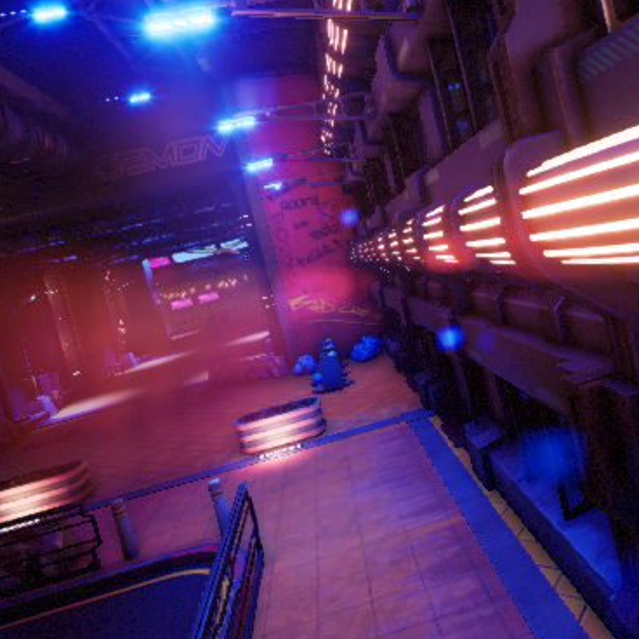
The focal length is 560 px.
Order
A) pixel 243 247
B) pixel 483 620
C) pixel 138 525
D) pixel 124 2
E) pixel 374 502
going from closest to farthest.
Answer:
pixel 483 620 < pixel 374 502 < pixel 138 525 < pixel 124 2 < pixel 243 247

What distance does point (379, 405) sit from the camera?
1605 centimetres

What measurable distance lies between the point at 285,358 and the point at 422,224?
1978 centimetres

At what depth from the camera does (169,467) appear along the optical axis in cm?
1581

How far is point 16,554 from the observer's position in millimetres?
11340

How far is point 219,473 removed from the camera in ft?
46.5

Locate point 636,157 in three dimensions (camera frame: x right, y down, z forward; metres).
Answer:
(1.53, -0.78, 2.45)

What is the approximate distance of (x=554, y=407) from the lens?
218 inches

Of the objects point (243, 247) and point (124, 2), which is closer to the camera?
point (124, 2)

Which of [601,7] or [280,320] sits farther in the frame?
[280,320]

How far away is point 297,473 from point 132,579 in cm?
365

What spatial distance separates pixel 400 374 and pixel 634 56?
54.0 feet

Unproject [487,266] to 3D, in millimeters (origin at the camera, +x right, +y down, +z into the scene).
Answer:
(1676, -531, 5320)

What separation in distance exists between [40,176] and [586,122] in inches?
975

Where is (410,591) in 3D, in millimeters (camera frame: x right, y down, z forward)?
(1226, 3481, 7437)

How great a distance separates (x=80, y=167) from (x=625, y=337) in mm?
25758

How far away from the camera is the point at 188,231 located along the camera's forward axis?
30.0 meters

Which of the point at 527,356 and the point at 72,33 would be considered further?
the point at 72,33

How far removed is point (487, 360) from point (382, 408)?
26.8ft

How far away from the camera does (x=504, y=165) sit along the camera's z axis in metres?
3.60

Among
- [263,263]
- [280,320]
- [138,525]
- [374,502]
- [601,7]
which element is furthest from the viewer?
[263,263]

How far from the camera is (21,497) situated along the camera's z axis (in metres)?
14.9

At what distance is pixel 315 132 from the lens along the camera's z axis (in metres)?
23.3
